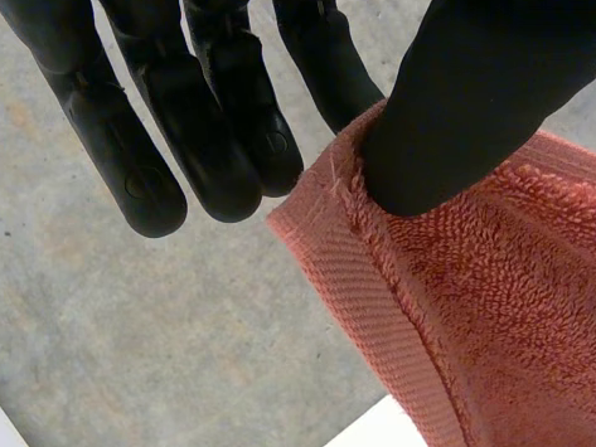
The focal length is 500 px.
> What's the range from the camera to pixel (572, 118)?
Roughly 76.2 centimetres from the viewpoint.
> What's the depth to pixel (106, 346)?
The camera is 63.0 centimetres from pixel (106, 346).
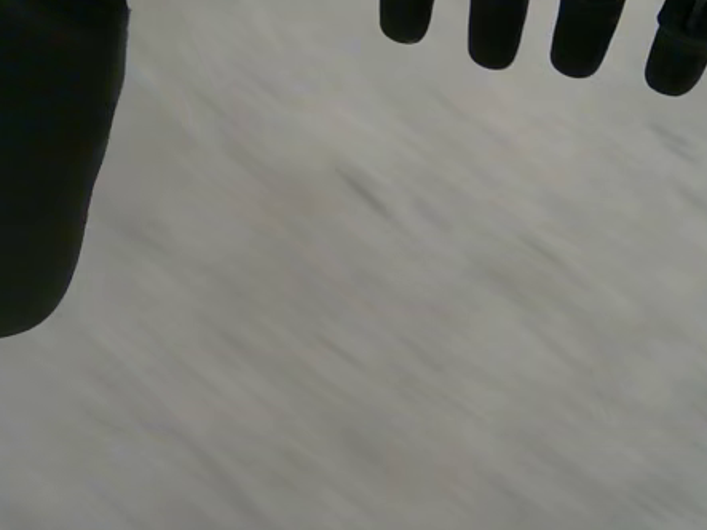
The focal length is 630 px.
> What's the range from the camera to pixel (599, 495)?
Roughly 55.2 centimetres from the viewpoint.
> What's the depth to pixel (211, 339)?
The camera is 55.7 centimetres from pixel (211, 339).
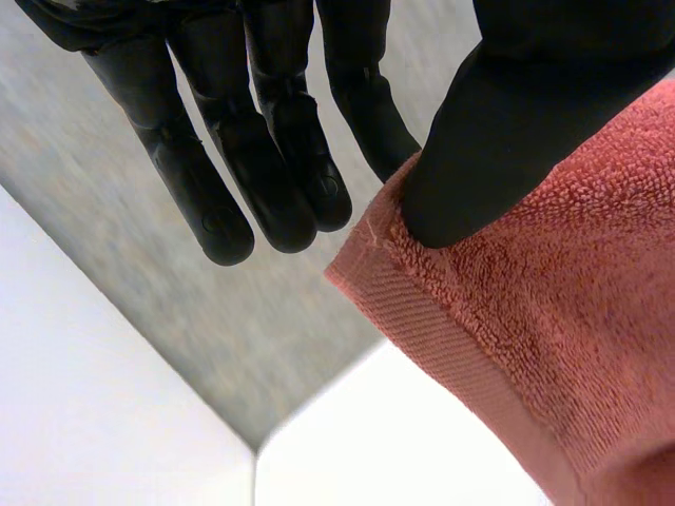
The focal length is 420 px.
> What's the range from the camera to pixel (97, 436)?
Roughly 46.6 centimetres from the viewpoint.
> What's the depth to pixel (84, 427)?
The camera is 46.0 centimetres from pixel (84, 427).
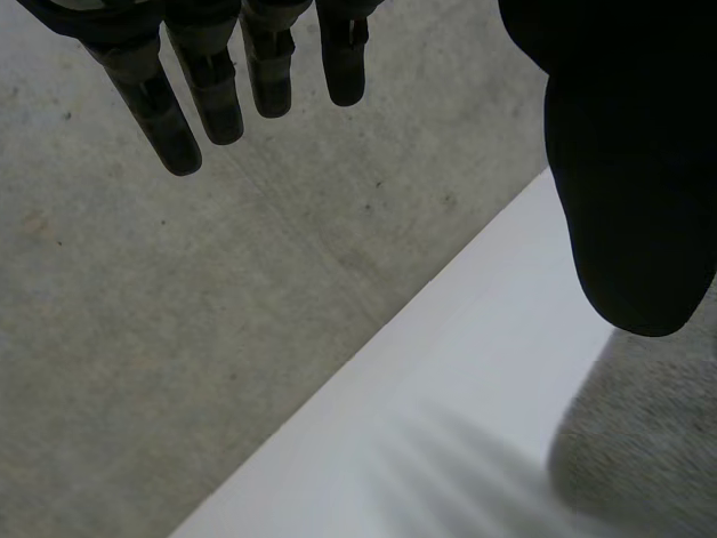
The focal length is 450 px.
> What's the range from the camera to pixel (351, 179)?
Roughly 67.1 centimetres from the viewpoint.
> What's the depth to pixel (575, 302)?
The camera is 39.3 centimetres from pixel (575, 302).
